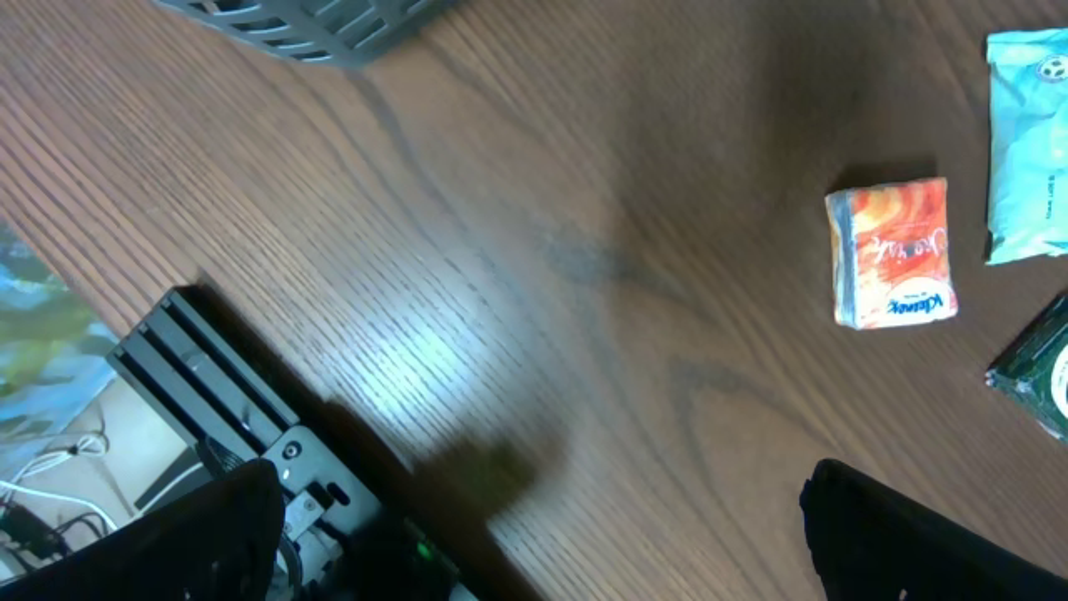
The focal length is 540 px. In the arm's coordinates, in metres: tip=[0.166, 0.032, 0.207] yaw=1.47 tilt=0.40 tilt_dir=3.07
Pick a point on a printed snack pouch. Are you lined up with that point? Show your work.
Printed snack pouch: pixel (888, 217)
Spot straight below the gripper: (541, 340)
Gap right in the image: about 0.173 m
Gap up in the image: about 0.068 m
Image right, in the arm's axes = (cos(yaw), sin(yaw)) = (cos(1.47), sin(1.47)) = (0.101, 0.995)
Image up, in the arm's axes = (-sin(yaw), cos(yaw)) = (-0.995, 0.101)
Move = gap right * image right + gap up * image up = 0.173 * (0.101, 0.995) + 0.068 * (-0.995, 0.101) = (-0.050, 0.179) m
New position = tip + move = (0.166, 0.032) + (-0.050, 0.179) = (0.116, 0.211) m
Length of the move = sqrt((-0.050)^2 + 0.179^2) = 0.186 m
Lined up (within 0.02 m)? 0.186 >= 0.02, so no
